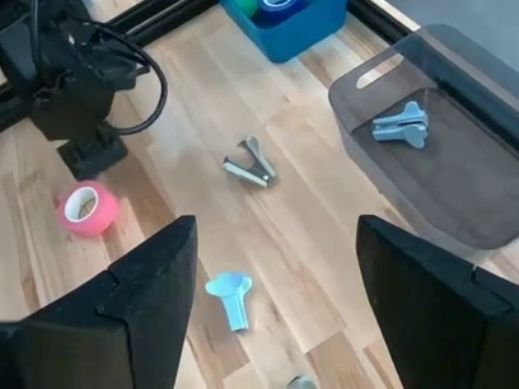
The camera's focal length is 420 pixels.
Question: If you stood in front of the camera, facing it, which way, right or left, would you turn your head to look straight at the tape roll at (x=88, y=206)?
Answer: Right.

Question: Suppose someone pokes the tape roll so it slides right in the picture; does it go away from the centre or toward the centre of the frame?
Answer: Toward the centre.

